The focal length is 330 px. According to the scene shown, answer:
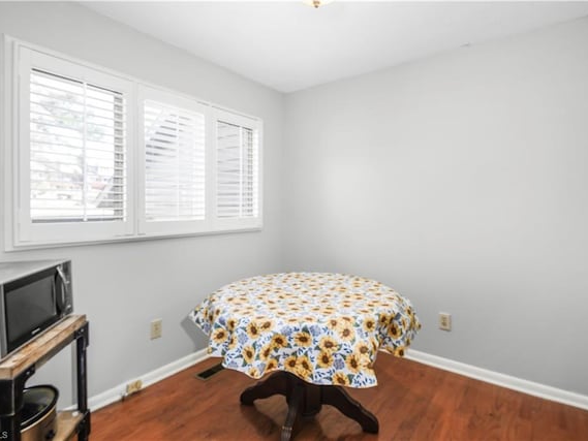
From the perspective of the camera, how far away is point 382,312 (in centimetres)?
156

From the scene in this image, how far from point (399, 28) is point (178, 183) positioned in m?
1.81

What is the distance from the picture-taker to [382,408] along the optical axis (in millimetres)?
1953

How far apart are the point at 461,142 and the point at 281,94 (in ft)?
5.85

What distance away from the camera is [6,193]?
1.60 meters

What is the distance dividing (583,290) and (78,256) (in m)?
2.97

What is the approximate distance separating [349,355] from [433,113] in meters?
1.93

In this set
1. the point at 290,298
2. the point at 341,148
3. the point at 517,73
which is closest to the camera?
the point at 290,298

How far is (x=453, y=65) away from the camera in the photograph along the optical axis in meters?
2.38

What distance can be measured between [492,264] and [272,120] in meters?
2.25

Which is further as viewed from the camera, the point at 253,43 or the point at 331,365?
the point at 253,43

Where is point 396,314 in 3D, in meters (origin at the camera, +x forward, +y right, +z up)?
(1.62, 0.50, -0.46)

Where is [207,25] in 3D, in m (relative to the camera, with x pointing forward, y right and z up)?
(2.08, -0.55, 1.23)

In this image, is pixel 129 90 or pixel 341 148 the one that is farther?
pixel 341 148

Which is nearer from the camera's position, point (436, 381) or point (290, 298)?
point (290, 298)

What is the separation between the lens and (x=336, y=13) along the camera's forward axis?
1.96 meters

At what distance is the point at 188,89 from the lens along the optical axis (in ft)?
8.02

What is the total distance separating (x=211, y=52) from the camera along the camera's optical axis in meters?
2.43

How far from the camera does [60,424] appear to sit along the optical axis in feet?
4.85

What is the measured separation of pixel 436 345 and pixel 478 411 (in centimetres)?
61

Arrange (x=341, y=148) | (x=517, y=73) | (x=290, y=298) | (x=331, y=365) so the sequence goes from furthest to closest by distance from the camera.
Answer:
(x=341, y=148) > (x=517, y=73) > (x=290, y=298) > (x=331, y=365)

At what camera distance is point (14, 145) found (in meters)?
1.61

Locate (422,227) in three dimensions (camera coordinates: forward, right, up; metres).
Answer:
(2.54, 0.99, -0.06)
